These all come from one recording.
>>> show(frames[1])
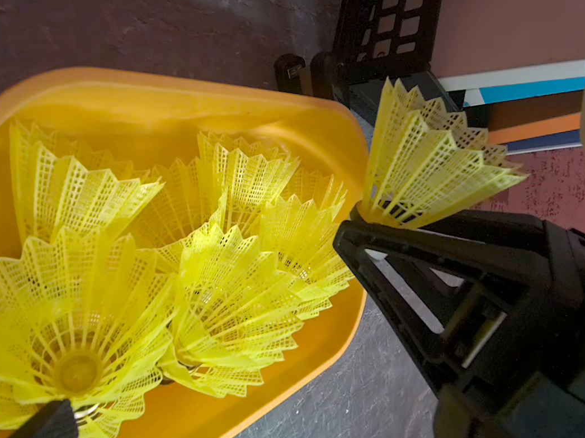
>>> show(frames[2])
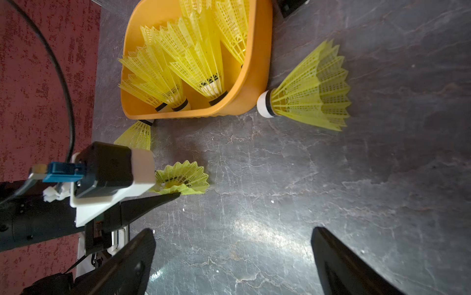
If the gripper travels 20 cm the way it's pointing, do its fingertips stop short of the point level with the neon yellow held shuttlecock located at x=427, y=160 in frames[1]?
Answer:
No
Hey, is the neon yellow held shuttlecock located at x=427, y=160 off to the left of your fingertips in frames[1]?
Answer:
No
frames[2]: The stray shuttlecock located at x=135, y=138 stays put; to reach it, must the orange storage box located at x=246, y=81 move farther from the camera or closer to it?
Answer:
Farther
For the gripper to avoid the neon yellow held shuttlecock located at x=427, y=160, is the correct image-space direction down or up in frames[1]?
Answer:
Down
